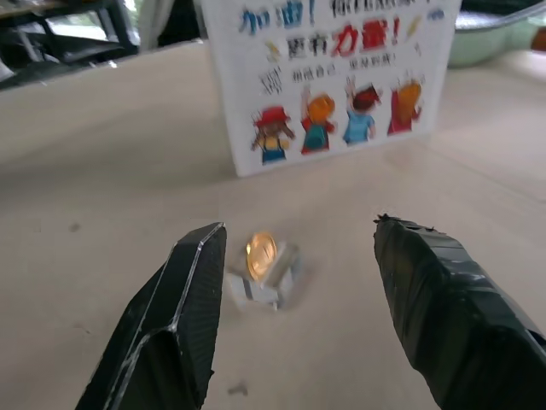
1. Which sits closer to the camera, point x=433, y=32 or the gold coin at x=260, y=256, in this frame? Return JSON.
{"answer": "gold coin at x=260, y=256"}
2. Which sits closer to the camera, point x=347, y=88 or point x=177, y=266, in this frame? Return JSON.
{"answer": "point x=177, y=266"}
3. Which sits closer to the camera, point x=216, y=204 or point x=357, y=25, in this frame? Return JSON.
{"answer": "point x=357, y=25"}
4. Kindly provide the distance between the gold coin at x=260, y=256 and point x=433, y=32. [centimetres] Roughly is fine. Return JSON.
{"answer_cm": 18}
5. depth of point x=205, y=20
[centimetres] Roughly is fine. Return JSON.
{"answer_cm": 19}
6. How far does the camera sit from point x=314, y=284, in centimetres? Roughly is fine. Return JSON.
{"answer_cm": 17}
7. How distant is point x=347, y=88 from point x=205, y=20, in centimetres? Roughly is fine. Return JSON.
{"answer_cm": 10}
